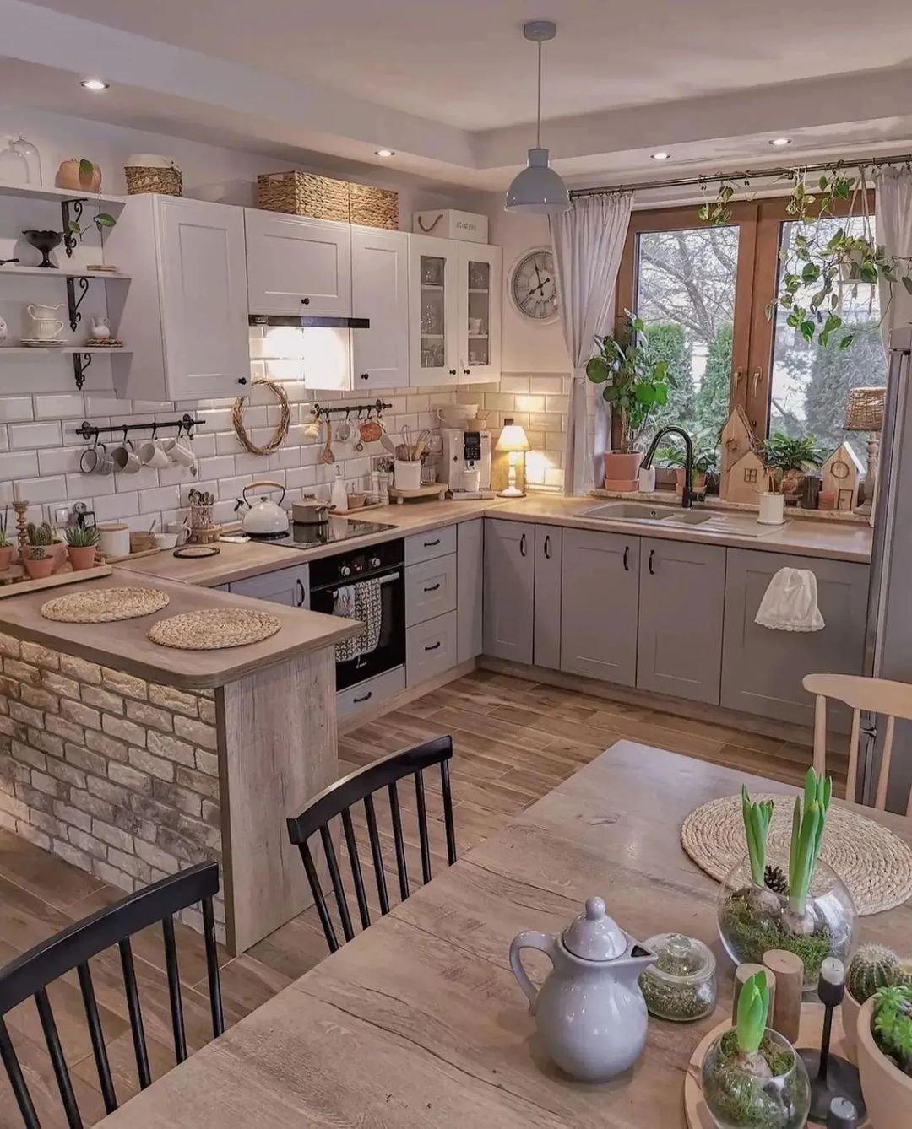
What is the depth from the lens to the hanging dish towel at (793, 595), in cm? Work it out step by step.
Edges: (754, 619), (824, 619)
Physical span across the line of sight ≈ 27.7 cm
Span in the image = 824 − 754 = 70 px
Focal length ≈ 970 px
Depth = focal length × physical span ÷ span in the image = 970 × 27.7 ÷ 70 = 383.8 cm
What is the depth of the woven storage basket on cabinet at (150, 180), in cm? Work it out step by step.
Edges: (125, 180), (182, 180)
Physical span across the line of sight ≈ 21.2 cm
Span in the image = 182 − 125 = 57 px
Depth = focal length × physical span ÷ span in the image = 970 × 21.2 ÷ 57 = 360.8 cm
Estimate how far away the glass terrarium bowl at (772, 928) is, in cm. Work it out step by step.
Edges: (717, 924), (856, 924)
Physical span across the line of sight ≈ 19.5 cm
Span in the image = 856 − 717 = 139 px
Depth = focal length × physical span ÷ span in the image = 970 × 19.5 ÷ 139 = 136.1 cm
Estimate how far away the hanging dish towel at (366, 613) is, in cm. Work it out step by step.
Edges: (357, 582), (358, 658)
Physical span across the line of sight ≈ 33.0 cm
Span in the image = √((358 − 357)² + (658 − 582)²) = 76 px
Depth = focal length × physical span ÷ span in the image = 970 × 33.0 ÷ 76 = 421.2 cm
